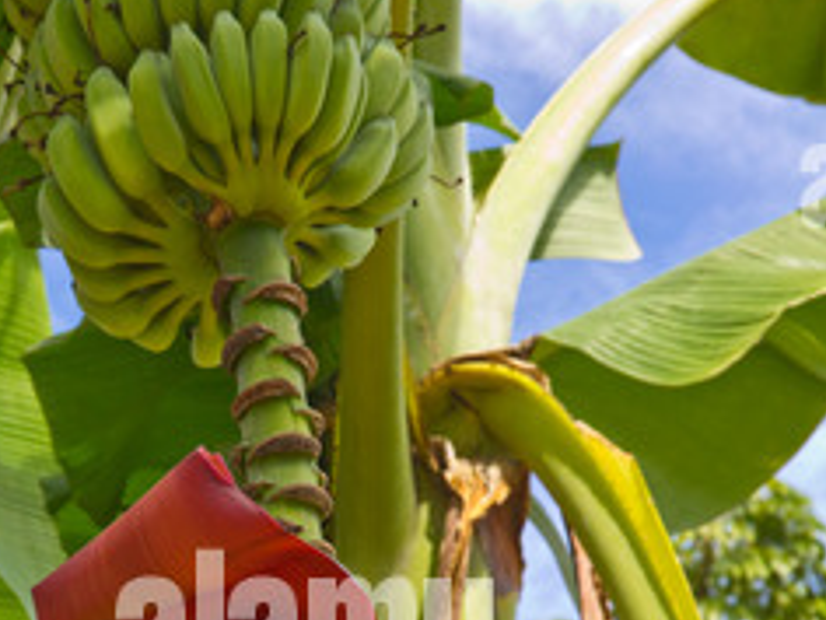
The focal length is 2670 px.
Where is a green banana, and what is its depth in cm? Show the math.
Position in the image: (334, 110)
Edges: (302, 176), (358, 47)
Size in the image = √((358 − 302)² + (176 − 47)²) = 141 px
Actual size ≈ 7.5 cm
Distance from the camera = focal length × actual size / size in the image = 2670 × 7.5 / 141 = 142.0 cm
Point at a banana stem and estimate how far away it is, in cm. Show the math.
Position in the image: (271, 376)
Edges: (246, 218), (302, 537)
Size in the image = √((302 − 246)² + (537 − 218)²) = 324 px
Actual size ≈ 16.4 cm
Distance from the camera = focal length × actual size / size in the image = 2670 × 16.4 / 324 = 135.1 cm
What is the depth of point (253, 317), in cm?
137.1
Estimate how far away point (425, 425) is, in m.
1.703
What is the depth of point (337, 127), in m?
1.429
